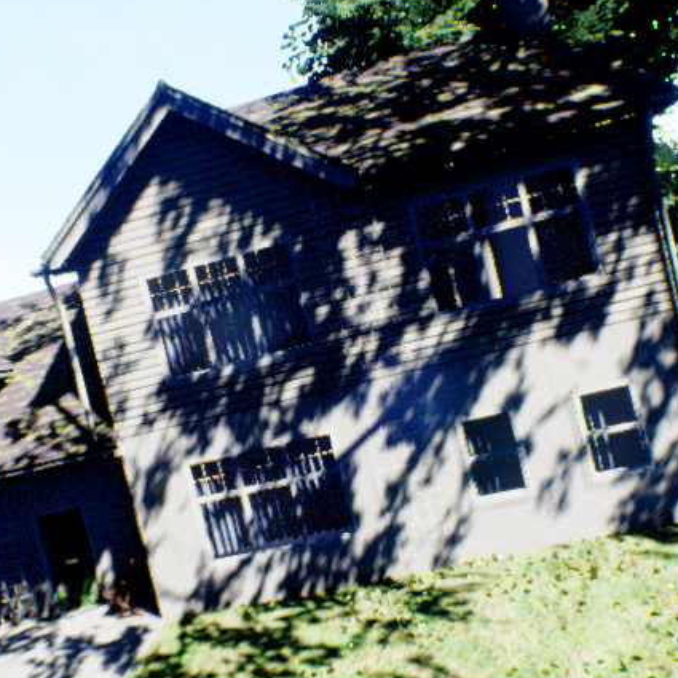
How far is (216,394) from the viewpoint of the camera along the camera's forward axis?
30.2 ft

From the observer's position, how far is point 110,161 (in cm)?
871

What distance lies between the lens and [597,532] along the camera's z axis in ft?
29.2

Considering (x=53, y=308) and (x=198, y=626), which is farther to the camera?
(x=53, y=308)

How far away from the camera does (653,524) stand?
8838 mm

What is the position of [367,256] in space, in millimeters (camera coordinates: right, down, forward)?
(478, -1434, 9059)

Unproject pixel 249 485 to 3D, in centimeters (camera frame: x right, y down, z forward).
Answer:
(-172, 280, 951)

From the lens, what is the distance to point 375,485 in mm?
9070

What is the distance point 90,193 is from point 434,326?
639 centimetres

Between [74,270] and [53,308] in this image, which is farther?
[53,308]

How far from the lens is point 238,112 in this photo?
13946 mm

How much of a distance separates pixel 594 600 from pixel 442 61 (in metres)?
12.0

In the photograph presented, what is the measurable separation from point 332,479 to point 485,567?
300 centimetres

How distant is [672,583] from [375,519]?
4.39m

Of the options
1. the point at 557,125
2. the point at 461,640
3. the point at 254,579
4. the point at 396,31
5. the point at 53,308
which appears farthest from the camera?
the point at 396,31

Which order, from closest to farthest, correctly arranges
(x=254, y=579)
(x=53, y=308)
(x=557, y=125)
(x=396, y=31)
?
(x=557, y=125) < (x=254, y=579) < (x=53, y=308) < (x=396, y=31)

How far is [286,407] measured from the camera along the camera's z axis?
9.16 metres

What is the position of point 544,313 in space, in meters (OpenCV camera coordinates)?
(3.49, -0.42, 8.95)

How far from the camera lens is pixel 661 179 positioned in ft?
243

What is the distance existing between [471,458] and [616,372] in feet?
9.29

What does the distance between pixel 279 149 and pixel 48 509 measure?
8935mm

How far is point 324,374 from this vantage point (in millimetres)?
9118

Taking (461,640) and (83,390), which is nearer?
(461,640)
